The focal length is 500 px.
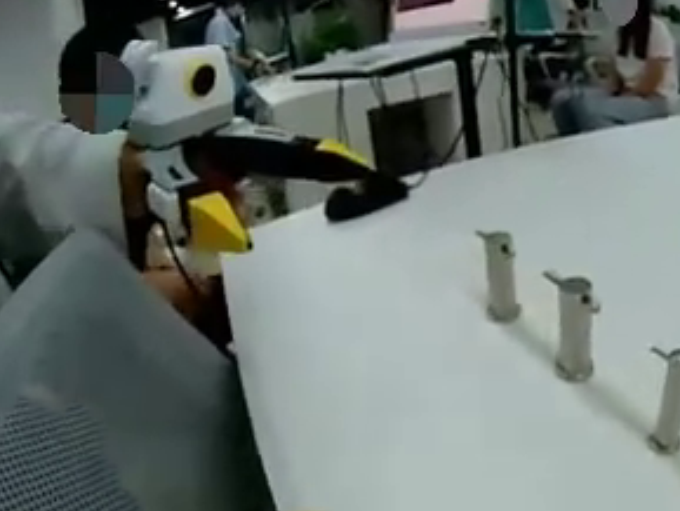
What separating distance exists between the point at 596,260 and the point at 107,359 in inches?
15.42

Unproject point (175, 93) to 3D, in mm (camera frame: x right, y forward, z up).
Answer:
(-120, 321, 110)

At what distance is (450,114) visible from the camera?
220.4 centimetres

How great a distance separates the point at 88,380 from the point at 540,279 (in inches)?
13.62

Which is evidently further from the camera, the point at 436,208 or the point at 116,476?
the point at 436,208

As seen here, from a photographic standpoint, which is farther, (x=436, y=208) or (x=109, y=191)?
(x=436, y=208)

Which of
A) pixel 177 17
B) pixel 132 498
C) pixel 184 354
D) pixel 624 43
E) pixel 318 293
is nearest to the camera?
pixel 132 498

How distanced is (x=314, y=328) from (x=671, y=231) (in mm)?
351

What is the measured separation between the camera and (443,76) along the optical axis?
2.099 m

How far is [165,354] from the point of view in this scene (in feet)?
1.129

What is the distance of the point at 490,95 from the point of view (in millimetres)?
2109

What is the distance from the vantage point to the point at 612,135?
28.95 inches

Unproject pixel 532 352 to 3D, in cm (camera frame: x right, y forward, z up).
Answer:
(12.8, 31.1, -6.5)

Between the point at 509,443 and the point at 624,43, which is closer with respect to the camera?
the point at 509,443

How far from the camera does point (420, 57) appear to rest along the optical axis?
0.725 m

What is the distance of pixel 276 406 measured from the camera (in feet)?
1.092

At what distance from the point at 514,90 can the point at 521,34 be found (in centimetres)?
25.6

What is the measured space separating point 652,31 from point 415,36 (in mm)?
1676

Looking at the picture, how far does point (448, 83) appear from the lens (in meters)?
2.106

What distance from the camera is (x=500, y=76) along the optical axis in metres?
2.081

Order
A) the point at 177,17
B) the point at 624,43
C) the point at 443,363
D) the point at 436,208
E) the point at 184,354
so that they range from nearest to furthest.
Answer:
the point at 443,363
the point at 184,354
the point at 436,208
the point at 624,43
the point at 177,17

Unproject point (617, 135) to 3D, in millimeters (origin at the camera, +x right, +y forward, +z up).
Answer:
(452, 731, 217)

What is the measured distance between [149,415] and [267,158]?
0.196m
